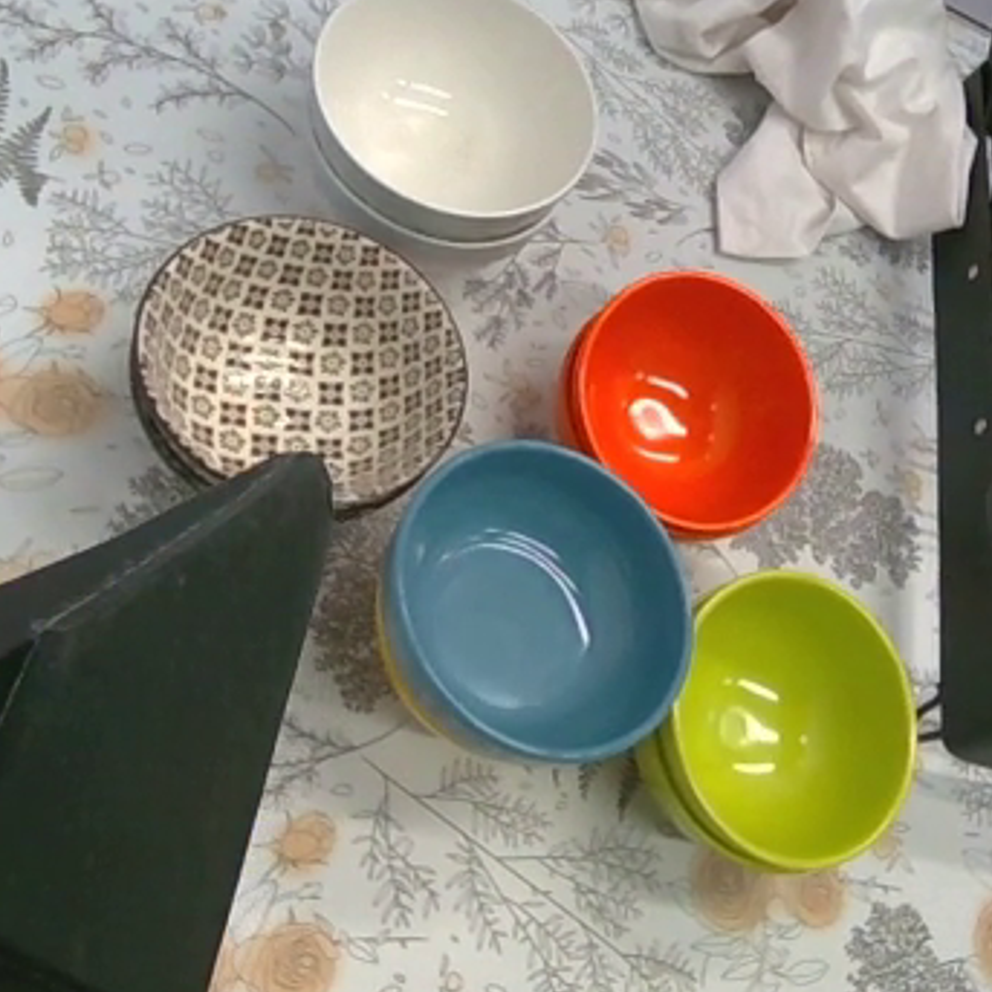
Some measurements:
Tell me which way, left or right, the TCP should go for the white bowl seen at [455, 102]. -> Left
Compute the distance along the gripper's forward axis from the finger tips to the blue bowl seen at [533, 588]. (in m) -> About 0.12 meters
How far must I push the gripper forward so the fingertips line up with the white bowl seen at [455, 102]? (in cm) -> About 30 centimeters
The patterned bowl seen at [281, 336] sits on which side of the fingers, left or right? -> Left
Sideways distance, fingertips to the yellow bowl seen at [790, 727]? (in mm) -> 52 millimeters to the right
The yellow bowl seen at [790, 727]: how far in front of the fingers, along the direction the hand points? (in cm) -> About 10 centimeters
